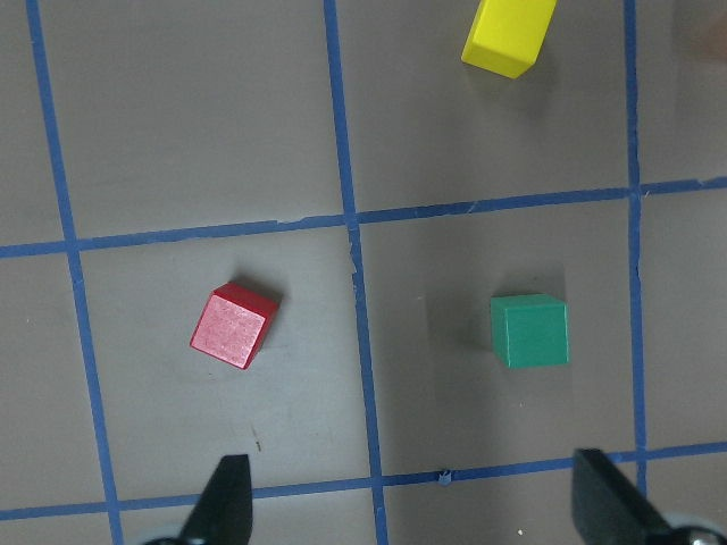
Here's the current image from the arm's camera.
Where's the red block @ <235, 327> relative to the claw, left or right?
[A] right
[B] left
B
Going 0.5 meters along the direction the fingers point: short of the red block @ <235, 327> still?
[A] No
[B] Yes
A
